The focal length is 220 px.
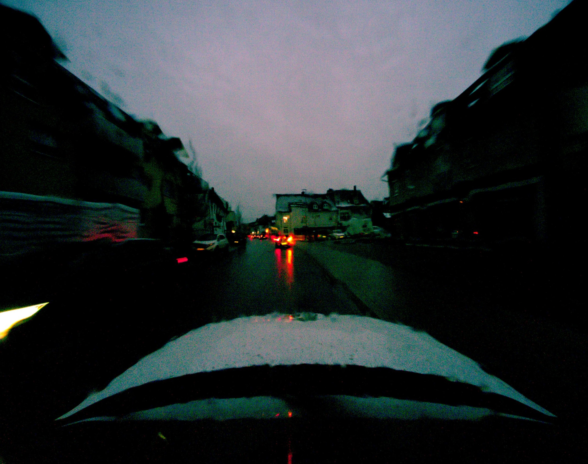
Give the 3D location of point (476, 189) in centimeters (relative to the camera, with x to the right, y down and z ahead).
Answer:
(961, -219, 1182)

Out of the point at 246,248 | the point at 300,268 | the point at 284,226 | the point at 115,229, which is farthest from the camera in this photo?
the point at 284,226

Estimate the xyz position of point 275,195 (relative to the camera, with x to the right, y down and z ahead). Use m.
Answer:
(-6.14, -9.63, 60.16)

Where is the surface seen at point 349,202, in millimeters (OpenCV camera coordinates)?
(14290, -7683, 60934)

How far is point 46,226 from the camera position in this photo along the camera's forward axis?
197 inches

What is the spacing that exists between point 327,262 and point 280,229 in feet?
181

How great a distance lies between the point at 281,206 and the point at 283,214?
7.88ft

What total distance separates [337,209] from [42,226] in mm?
55492

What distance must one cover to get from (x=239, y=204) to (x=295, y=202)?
70.9ft

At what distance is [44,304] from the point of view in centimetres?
250

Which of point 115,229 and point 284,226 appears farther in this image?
point 284,226

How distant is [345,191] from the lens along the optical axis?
65.5 metres

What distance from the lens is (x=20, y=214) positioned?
4556 millimetres

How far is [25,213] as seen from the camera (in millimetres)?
4617

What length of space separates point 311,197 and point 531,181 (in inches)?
2044

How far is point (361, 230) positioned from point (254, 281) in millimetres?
27968

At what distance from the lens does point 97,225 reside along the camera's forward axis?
20.3 feet

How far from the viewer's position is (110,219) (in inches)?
263

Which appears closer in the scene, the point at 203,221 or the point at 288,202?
the point at 203,221

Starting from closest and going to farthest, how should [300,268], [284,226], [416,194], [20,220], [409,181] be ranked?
[20,220]
[300,268]
[416,194]
[409,181]
[284,226]

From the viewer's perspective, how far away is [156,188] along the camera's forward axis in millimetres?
17274

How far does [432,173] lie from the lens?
52.0 ft

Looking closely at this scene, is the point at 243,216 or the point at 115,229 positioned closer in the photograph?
the point at 115,229
